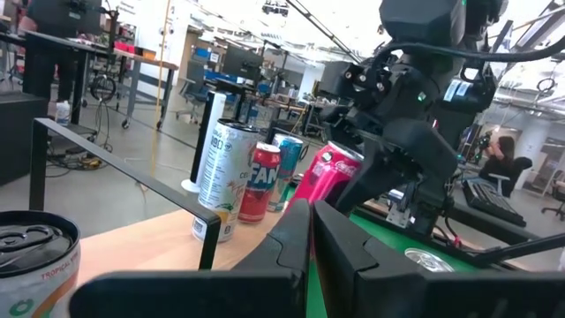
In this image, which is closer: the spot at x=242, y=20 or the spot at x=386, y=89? The spot at x=386, y=89, it seems.
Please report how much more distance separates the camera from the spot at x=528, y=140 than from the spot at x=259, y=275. About 4.252 metres.
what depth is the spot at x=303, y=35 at 4.821 metres or so.
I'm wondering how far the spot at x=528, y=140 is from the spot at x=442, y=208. Around 4.913 metres, point to point.
